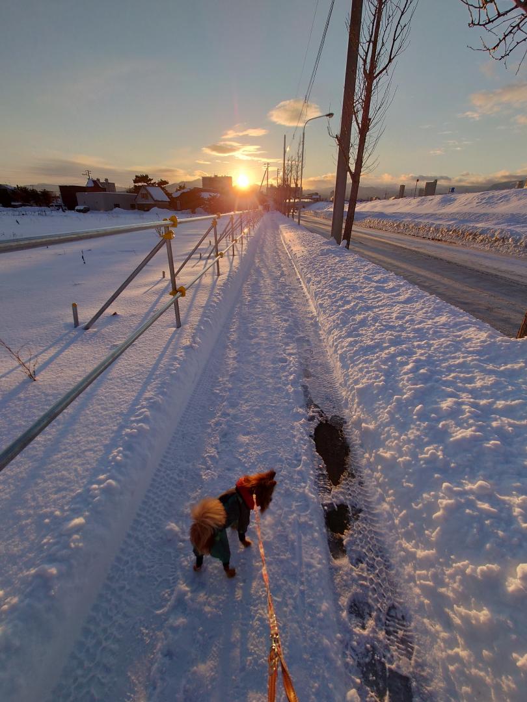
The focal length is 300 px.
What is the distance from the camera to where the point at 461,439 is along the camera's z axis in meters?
2.37

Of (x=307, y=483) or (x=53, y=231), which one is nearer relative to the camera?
(x=307, y=483)

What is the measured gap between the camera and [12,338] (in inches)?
155

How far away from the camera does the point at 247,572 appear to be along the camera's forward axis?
1803mm

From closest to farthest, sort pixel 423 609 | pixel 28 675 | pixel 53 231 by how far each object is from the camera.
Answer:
1. pixel 28 675
2. pixel 423 609
3. pixel 53 231

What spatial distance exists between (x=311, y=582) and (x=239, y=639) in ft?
1.54

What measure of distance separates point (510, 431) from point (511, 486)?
60 cm

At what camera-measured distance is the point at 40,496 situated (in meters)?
1.91

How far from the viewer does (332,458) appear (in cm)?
266

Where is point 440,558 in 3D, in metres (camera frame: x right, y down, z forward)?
(1.02, 1.20, 1.76)

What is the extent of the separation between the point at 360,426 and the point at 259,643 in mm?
1894

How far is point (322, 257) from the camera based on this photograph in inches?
404

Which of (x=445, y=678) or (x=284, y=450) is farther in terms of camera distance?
(x=284, y=450)

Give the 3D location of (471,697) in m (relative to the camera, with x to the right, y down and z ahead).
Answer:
(0.90, 1.51, 1.32)

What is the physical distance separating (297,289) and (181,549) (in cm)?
648

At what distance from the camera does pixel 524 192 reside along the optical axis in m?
22.1

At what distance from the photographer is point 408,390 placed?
118 inches

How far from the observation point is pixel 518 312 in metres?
5.88

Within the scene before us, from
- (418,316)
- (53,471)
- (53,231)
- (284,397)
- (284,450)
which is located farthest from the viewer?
(53,231)

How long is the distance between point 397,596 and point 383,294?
5.26m

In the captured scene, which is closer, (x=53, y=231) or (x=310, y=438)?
(x=310, y=438)

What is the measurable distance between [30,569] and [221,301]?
4.66m

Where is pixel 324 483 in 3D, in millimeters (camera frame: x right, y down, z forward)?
(485, 1045, 2398)
